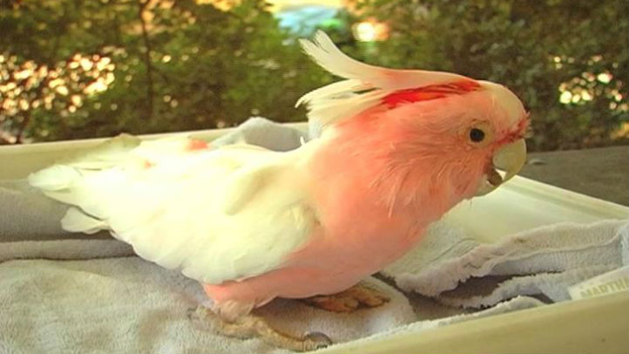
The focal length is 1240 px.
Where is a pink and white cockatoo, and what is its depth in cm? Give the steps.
Pixel: (301, 189)
Opposite edges: (64, 228), (524, 130)
Apparent size = sqrt((524 - 64)^2 + (228 - 130)^2) = 470 px
True size ≈ 28.0 cm
Depth = focal length * true size / apparent size = 1240 * 28.0 / 470 = 73.9 cm
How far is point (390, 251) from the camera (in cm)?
73.9
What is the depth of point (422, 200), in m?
0.73
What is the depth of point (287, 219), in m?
0.73
